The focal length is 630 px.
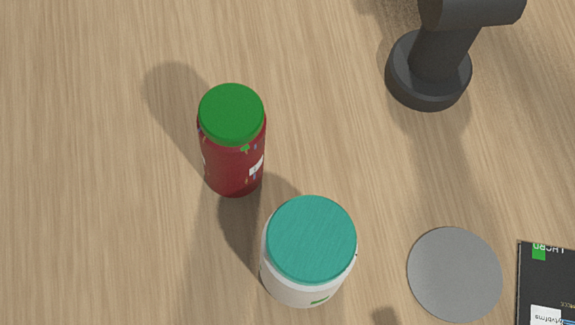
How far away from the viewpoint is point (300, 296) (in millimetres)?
571

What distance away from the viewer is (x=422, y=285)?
0.647 metres

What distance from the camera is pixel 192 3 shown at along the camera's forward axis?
766 mm

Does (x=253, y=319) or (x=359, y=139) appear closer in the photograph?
(x=253, y=319)

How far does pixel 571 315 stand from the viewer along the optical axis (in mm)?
639

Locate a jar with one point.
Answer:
(307,250)

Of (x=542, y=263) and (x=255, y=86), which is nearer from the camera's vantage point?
(x=542, y=263)

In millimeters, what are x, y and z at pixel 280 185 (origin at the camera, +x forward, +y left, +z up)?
(684, 8, -25)

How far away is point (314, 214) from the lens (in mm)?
555

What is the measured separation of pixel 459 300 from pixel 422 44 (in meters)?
0.267

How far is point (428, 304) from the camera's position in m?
0.640

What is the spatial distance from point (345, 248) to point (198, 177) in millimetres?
208

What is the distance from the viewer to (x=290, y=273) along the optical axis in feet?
1.752

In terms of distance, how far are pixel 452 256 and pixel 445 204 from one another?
0.193 feet

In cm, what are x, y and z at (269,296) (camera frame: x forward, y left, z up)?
(63.8, 1.8, -13.6)

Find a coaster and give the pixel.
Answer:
(454,275)

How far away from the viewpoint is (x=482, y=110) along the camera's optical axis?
73.4 centimetres

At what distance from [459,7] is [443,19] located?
1.8 centimetres
